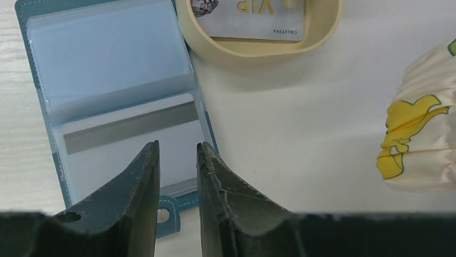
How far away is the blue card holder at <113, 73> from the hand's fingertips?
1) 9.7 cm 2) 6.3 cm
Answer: 1
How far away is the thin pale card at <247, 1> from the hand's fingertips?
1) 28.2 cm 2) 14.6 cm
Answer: 2
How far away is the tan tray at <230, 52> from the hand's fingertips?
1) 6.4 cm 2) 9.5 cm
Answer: 2
